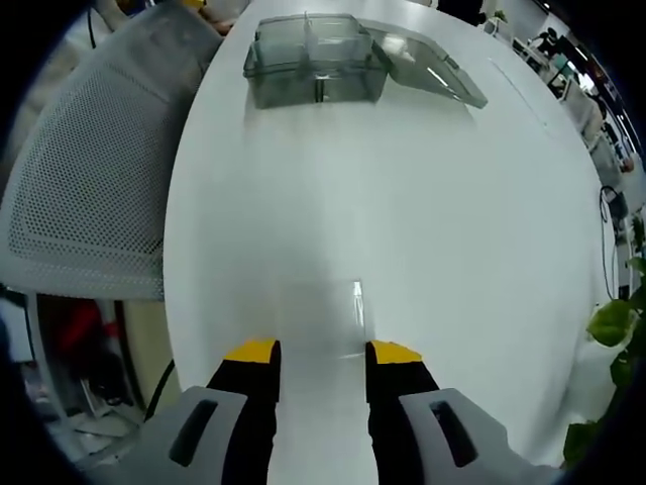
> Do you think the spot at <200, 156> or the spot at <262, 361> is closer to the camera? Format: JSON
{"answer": "spot at <262, 361>"}
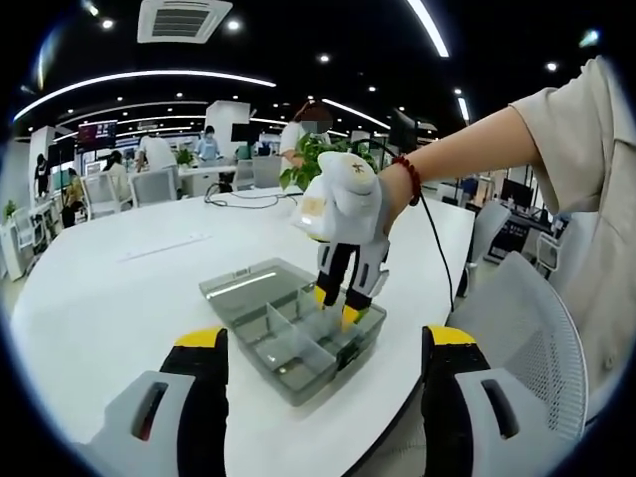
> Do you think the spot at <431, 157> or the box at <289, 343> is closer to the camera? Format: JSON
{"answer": "spot at <431, 157>"}
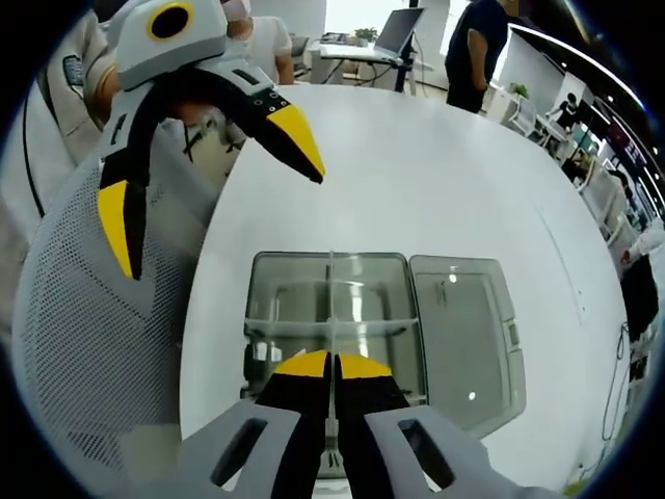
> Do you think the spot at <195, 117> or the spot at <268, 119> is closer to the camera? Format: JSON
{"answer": "spot at <268, 119>"}
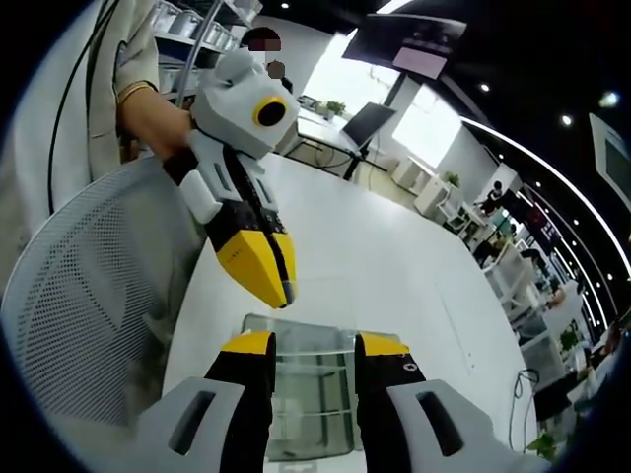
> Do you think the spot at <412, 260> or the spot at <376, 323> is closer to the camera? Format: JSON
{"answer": "spot at <376, 323>"}
